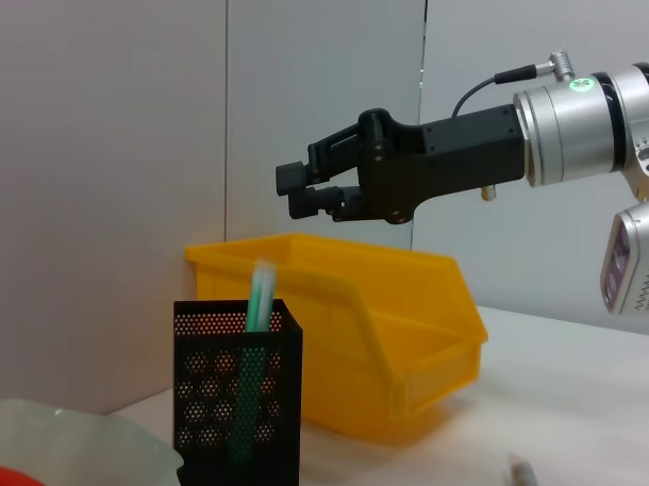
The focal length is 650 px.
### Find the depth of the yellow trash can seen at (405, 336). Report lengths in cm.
About 56.8 centimeters

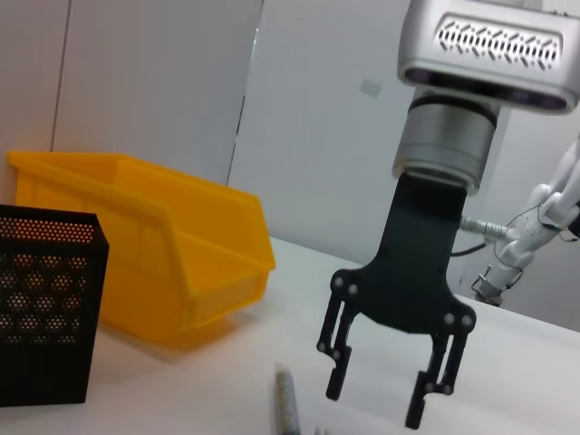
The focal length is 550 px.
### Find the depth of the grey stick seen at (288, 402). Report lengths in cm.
About 39.3 centimeters

